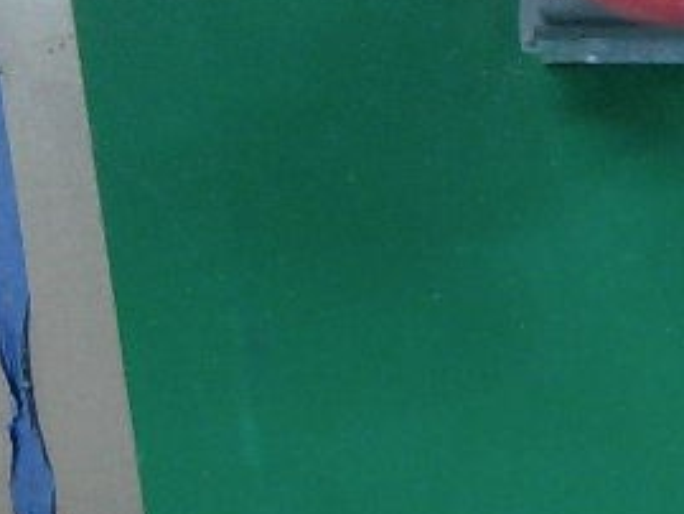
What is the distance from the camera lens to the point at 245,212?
0.597 ft

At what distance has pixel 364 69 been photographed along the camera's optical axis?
0.178 m

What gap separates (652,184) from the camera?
0.173 metres

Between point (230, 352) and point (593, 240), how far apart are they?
5.7 cm

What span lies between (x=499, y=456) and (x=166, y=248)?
0.059 m

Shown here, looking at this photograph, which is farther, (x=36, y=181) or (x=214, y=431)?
(x=36, y=181)

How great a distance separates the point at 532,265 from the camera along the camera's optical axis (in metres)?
0.176

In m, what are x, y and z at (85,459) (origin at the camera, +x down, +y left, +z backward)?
(0.044, 0.055, -0.265)

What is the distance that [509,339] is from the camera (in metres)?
0.177

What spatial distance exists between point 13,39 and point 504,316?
0.447 ft

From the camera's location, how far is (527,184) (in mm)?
176

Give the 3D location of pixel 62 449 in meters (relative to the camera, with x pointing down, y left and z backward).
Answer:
(0.042, 0.059, -0.266)

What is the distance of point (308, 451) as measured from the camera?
182 mm

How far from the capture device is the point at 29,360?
265 mm

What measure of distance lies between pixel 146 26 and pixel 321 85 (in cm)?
2.7

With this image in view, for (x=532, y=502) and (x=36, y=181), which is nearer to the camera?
(x=532, y=502)

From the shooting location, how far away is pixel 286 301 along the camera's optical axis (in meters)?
0.182

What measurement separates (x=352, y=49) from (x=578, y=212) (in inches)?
1.63

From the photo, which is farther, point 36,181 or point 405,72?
point 36,181

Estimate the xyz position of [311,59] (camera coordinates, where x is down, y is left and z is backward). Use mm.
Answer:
(-29, 4, -179)
